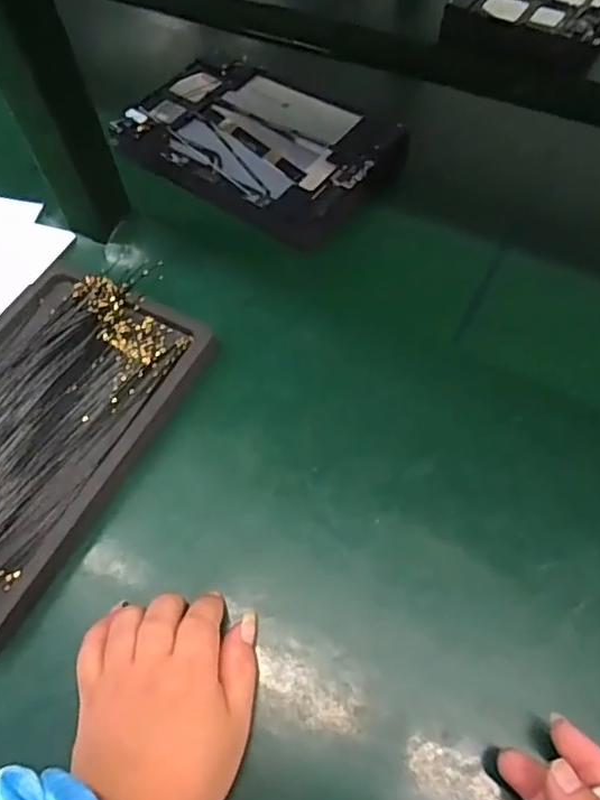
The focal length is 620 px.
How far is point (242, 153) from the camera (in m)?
0.559
